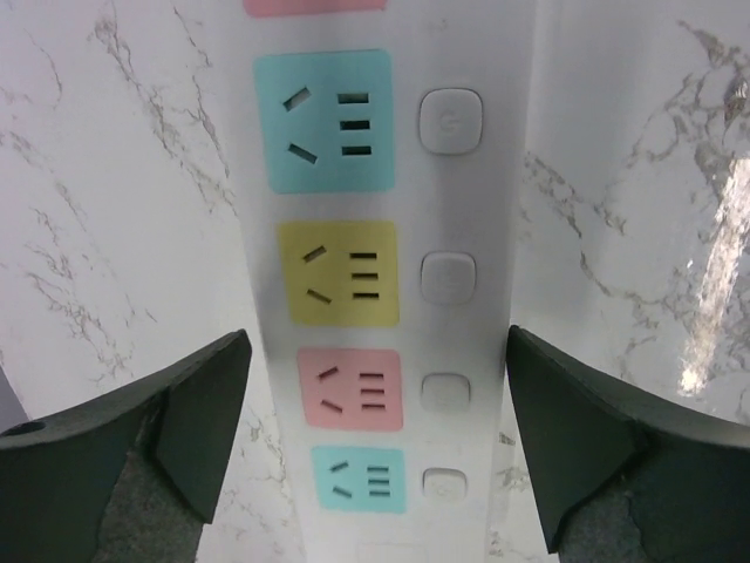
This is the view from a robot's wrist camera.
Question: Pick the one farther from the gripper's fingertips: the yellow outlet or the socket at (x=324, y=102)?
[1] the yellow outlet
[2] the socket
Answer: 2

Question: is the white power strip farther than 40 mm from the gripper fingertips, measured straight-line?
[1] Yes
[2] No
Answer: 1

